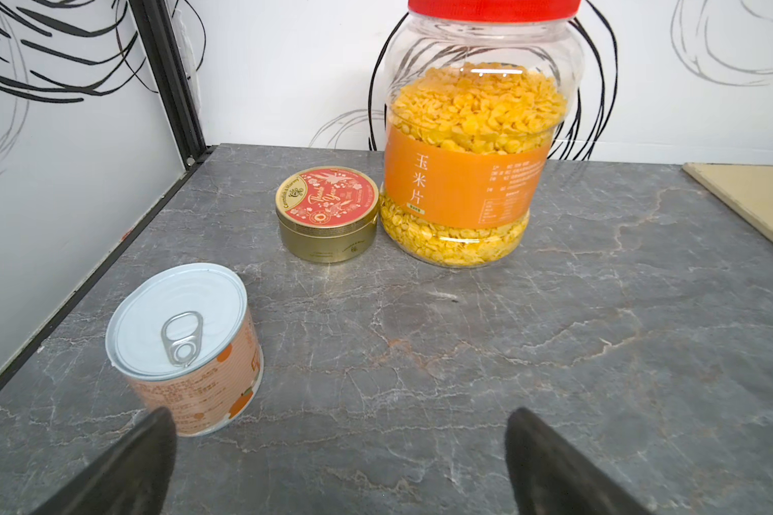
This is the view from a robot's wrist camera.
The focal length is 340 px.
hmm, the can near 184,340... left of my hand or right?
Going by the photo, left.

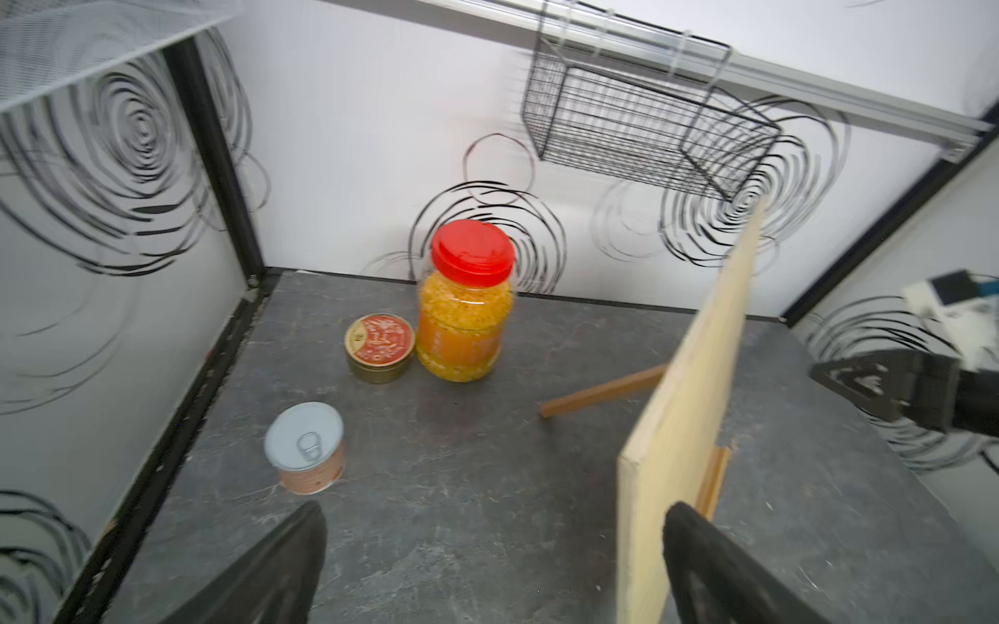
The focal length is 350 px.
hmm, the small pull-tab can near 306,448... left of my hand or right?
Going by the photo, left.

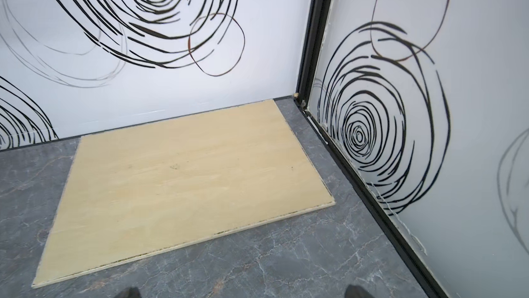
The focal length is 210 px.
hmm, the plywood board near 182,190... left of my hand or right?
Going by the photo, left.

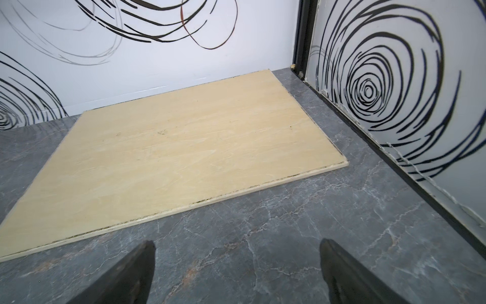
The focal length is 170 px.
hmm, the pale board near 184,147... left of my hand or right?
Going by the photo, left.

